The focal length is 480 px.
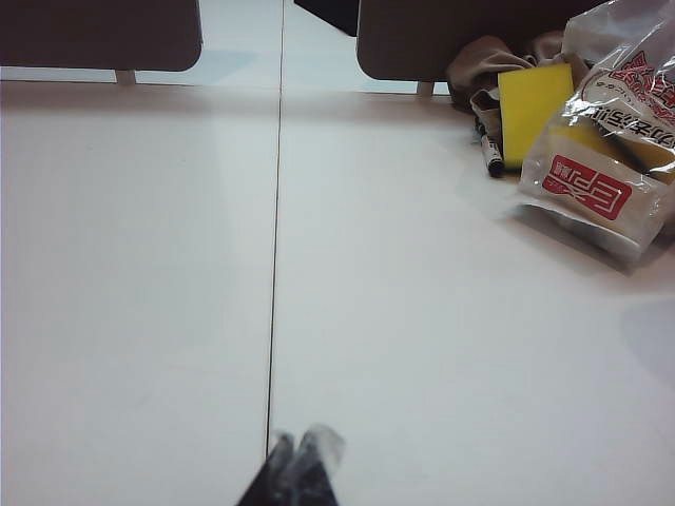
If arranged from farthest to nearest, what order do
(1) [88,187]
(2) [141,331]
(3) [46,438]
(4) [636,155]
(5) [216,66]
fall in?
(5) [216,66] → (1) [88,187] → (4) [636,155] → (2) [141,331] → (3) [46,438]

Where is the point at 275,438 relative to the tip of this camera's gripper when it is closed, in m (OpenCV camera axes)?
(-0.024, 0.053, 0.137)

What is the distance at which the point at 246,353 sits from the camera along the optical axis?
0.275 meters

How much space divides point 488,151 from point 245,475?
0.409 metres

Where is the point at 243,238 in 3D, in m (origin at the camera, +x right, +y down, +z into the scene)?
(-0.077, -0.010, 0.368)

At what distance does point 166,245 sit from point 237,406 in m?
0.158

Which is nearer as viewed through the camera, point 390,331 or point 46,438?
point 46,438

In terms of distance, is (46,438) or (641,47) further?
(641,47)

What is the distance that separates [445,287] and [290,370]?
0.130 metres

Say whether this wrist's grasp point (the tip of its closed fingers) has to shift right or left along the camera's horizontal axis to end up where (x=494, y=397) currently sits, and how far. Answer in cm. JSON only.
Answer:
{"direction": "right", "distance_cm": 9.1}

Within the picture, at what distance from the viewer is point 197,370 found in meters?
0.263

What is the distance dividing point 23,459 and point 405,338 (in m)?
0.202

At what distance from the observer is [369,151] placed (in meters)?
0.519

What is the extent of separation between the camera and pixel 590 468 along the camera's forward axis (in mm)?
231

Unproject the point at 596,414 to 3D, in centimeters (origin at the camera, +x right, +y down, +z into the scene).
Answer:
(13.5, 8.7, 25.7)

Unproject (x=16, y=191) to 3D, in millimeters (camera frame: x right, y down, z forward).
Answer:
(-273, -50, 402)

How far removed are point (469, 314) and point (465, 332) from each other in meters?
0.018

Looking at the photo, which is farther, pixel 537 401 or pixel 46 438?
pixel 537 401

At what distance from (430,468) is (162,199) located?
0.992 ft

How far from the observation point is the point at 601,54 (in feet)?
1.504

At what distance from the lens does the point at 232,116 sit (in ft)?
1.879

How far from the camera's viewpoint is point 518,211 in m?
0.432

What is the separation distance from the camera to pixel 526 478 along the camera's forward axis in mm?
225

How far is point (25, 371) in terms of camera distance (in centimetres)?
25.4

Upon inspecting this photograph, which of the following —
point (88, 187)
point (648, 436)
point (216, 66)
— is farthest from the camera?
point (216, 66)

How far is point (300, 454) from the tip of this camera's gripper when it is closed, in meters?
0.144

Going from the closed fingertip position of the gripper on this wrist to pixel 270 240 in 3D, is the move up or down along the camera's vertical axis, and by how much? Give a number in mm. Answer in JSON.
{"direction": "up", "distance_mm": 45}
